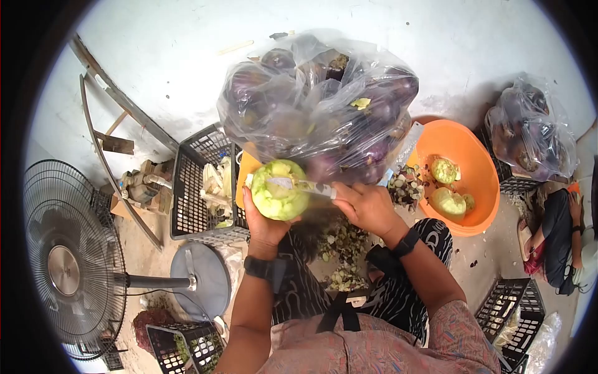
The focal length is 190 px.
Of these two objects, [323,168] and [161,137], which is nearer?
[323,168]

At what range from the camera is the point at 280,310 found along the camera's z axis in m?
0.36

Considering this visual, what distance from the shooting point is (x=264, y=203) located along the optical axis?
0.31 m

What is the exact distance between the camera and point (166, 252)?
0.84 metres

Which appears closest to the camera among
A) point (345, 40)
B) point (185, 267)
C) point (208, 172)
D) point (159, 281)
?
point (345, 40)

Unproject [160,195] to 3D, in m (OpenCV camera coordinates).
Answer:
(-0.910, -0.016, 0.850)

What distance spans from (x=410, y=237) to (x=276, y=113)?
0.35m

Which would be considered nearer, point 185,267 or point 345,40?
point 345,40

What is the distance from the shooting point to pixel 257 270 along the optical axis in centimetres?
32.1

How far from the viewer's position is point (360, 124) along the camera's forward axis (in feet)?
1.09

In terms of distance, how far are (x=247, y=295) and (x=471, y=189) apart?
97.7 centimetres

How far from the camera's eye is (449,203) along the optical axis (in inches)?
24.26

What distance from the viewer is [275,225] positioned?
0.36 m

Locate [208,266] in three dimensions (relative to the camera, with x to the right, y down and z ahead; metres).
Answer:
(-0.506, 0.326, 0.762)

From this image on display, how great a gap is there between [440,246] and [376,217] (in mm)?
167

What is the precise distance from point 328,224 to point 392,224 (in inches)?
20.53

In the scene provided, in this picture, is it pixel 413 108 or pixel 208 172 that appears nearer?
pixel 413 108

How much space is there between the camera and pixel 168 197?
896 mm

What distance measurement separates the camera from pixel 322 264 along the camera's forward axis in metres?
0.77

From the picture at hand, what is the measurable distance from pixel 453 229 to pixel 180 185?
3.634 feet

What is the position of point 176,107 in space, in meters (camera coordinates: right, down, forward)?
(-0.676, -0.438, 0.663)

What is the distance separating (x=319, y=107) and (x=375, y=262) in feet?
1.04

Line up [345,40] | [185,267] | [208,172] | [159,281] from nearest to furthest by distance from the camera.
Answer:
[345,40] < [159,281] < [185,267] < [208,172]
